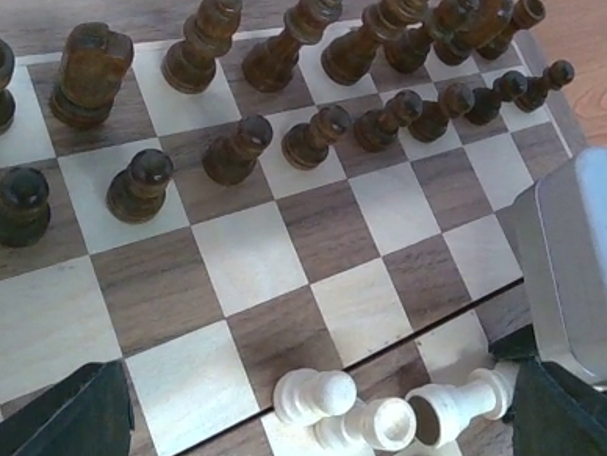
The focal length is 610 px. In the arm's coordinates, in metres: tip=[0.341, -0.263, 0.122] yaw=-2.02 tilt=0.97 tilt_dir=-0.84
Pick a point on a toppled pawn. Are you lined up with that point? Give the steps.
Toppled pawn: pixel (138, 191)
Going straight down, the gripper lands at: (170, 426)
Gap right in the picture ≈ -0.020 m
Gap up in the picture ≈ 0.056 m
Picture right, in the arm's axes = (cos(yaw), sin(yaw)) = (cos(-2.02), sin(-2.02)) = (-0.434, -0.901)
Picture up, in the arm's axes = (-sin(yaw), cos(yaw)) = (0.901, -0.434)
Move = gap right × picture right + gap up × picture up = -0.020 × (-0.434, -0.901) + 0.056 × (0.901, -0.434) = (0.059, -0.006) m
New position = tip + move = (0.341, -0.263) + (0.059, -0.006) = (0.400, -0.269) m
Length of the move = √(0.059² + (-0.006)²) = 0.059 m
Lined up (within 0.02 m)? 0.059 ≥ 0.02, so no
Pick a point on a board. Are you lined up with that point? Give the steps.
Board: pixel (335, 264)
Going straight down, the gripper lands at: (170, 426)
Gap right in the picture ≈ 0.049 m
Gap up in the picture ≈ 0.052 m
Picture right, in the arm's axes = (cos(yaw), sin(yaw)) = (cos(-2.02), sin(-2.02)) = (-0.434, -0.901)
Picture up, in the arm's axes = (-sin(yaw), cos(yaw)) = (0.901, -0.434)
Move = gap right × picture right + gap up × picture up = 0.049 × (-0.434, -0.901) + 0.052 × (0.901, -0.434) = (0.026, -0.067) m
New position = tip + move = (0.341, -0.263) + (0.026, -0.067) = (0.367, -0.330) m
Length of the move = √(0.026² + (-0.067)²) = 0.072 m
Lined up (within 0.02 m)? 0.072 ≥ 0.02, so no
